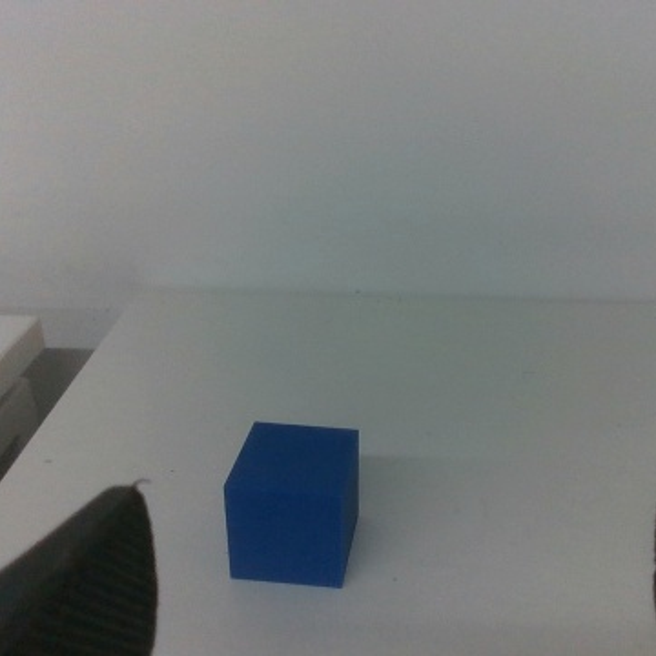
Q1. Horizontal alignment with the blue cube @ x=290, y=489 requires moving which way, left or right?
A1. Left.

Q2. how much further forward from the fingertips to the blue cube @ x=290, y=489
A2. Around 19.3 cm.

